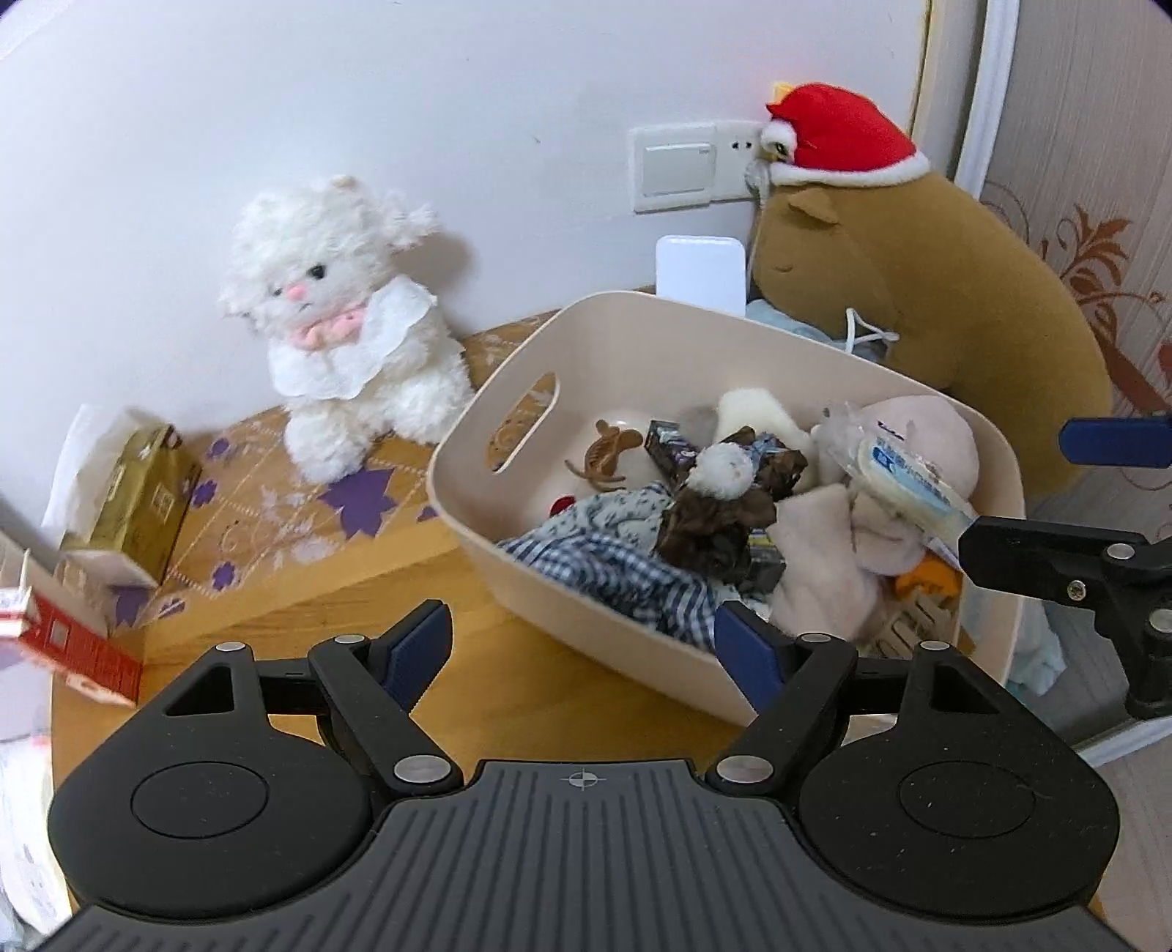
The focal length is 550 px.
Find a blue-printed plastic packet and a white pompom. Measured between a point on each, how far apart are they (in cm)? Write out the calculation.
Blue-printed plastic packet: pixel (907, 475), depth ≈ 23.7 cm
White pompom: pixel (721, 469), depth ≈ 25.0 cm
Offset in the image plane ≈ 9.5 cm
Depth offset = 25.0 − 23.7 = 1.3 cm
Straight-line distance = √(offset in the image plane² + depth offset²) = √(9.5² + 1.3²) = 9.6 cm
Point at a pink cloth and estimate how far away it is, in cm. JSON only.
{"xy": [820, 556], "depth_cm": 26.1}
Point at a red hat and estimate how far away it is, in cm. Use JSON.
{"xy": [846, 135], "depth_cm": 36.0}
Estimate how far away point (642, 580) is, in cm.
24.4
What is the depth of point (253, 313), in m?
0.321
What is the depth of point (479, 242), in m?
0.445
